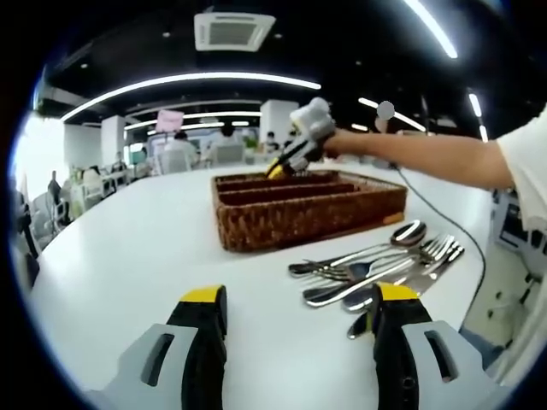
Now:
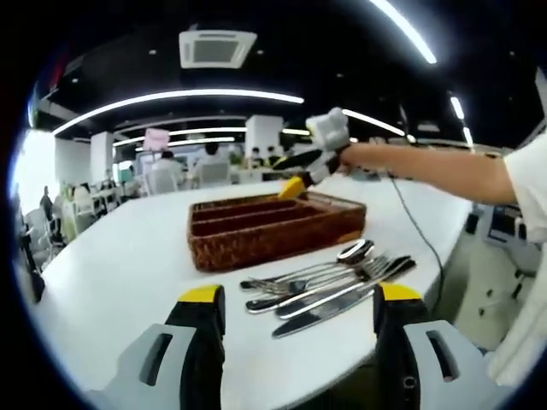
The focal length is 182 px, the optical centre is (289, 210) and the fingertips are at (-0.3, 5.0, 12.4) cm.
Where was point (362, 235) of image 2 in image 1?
[405, 217]
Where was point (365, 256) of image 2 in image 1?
[420, 238]
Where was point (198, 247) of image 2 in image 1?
[231, 220]
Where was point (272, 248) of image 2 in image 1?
[320, 224]
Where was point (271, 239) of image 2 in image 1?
[320, 214]
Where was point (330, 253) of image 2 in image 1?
[380, 234]
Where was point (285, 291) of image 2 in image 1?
[349, 276]
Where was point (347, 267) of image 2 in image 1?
[404, 249]
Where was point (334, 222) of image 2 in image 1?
[379, 200]
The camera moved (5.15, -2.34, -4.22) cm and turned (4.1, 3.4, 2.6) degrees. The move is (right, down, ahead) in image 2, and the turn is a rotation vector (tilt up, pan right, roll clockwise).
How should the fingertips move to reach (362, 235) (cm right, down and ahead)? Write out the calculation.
Same point in image 1: (405, 217)
Lens distortion: too large to triangulate
Depth by eye ≈ 34.6 cm
Right of the camera ≈ 14.9 cm
Down from the camera ≈ 5.0 cm
Offset = (right, down, depth) - fingertips = (14.9, 5.0, 34.6) - (-0.3, 5.0, 12.4) = (15.2, 0.0, 22.2) cm
Between the fingers? no
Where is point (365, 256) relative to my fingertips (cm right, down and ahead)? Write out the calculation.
Same point in image 1: (420, 238)
Lens distortion: too large to triangulate
Depth by eye ≈ 24.1 cm
Right of the camera ≈ 11.0 cm
Down from the camera ≈ 6.6 cm
Offset = (right, down, depth) - fingertips = (11.0, 6.6, 24.1) - (-0.3, 5.0, 12.4) = (11.3, 1.6, 11.7) cm
Between the fingers? no
